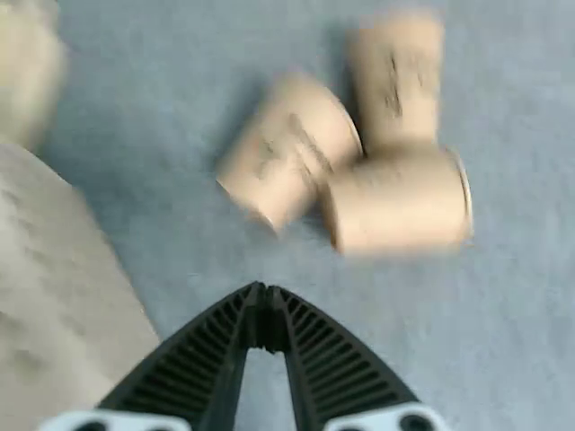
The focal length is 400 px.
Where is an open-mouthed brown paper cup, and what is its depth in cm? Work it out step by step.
Position in the image: (396, 54)
Opposite edges: (356, 86), (439, 76)
Apparent span = √((439 − 356)² + (86 − 76)²) = 84 px
Actual span ≈ 6.1 cm
Distance = focal length × actual span / apparent span = 400 × 6.1 / 84 = 29.0 cm
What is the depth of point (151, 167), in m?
0.316
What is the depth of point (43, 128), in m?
0.313
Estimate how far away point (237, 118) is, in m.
0.333
